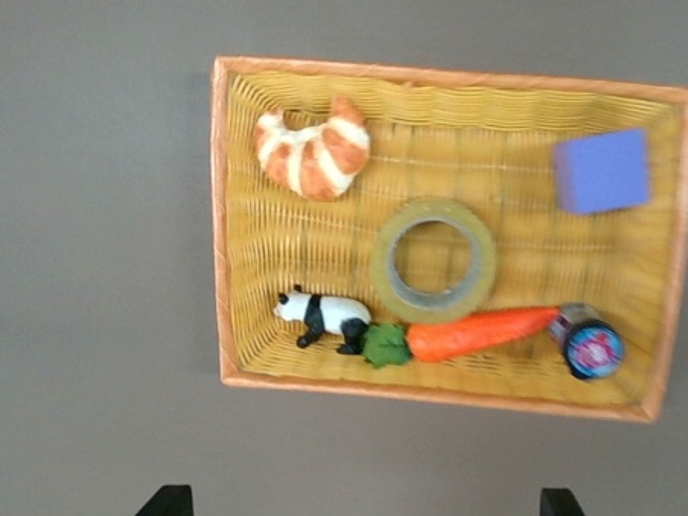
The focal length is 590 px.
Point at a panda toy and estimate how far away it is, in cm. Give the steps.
Position in the image: (335, 315)
Edges: (274, 310), (364, 332)
Apparent span = √((364 − 274)² + (332 − 310)²) = 93 px
Real span ≈ 8.8 cm
Distance from the camera = focal length × real span ÷ apparent span = 590 × 8.8 ÷ 93 = 55.8 cm
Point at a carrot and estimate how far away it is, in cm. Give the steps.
Position in the image: (434, 343)
Edges: (408, 346), (552, 321)
Apparent span = √((552 − 408)² + (346 − 321)²) = 146 px
Real span ≈ 13.6 cm
Distance from the camera = focal length × real span ÷ apparent span = 590 × 13.6 ÷ 146 = 55.0 cm
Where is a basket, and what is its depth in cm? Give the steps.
Position in the image: (461, 134)
Edges: (213, 221), (685, 255)
Apparent span = √((685 − 213)² + (255 − 221)²) = 473 px
Real span ≈ 40.0 cm
Distance from the camera = focal length × real span ÷ apparent span = 590 × 40.0 ÷ 473 = 49.9 cm
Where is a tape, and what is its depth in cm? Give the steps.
Position in the image: (417, 308)
Edges: (433, 198), (433, 323)
Apparent span = 323 − 198 = 125 px
Real span ≈ 11.3 cm
Distance from the camera = focal length × real span ÷ apparent span = 590 × 11.3 ÷ 125 = 53.3 cm
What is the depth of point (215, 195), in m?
0.507
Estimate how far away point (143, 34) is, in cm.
53.8
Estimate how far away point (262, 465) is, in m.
0.617
